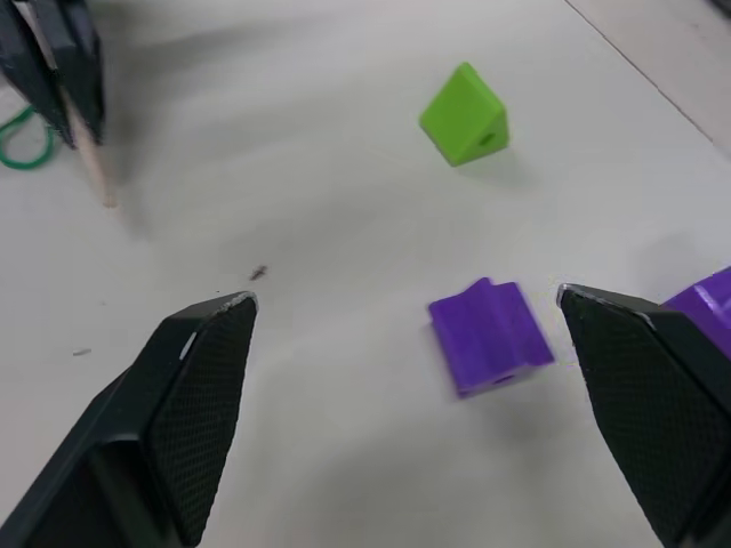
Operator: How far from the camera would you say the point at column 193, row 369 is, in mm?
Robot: That's 67mm.
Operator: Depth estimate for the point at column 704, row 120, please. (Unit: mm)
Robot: It's 231mm away.
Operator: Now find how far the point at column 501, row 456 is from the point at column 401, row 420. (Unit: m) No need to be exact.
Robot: I get 0.03m.
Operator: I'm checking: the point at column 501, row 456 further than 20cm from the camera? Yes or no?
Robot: No.
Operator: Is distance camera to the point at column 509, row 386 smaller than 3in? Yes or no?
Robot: No.
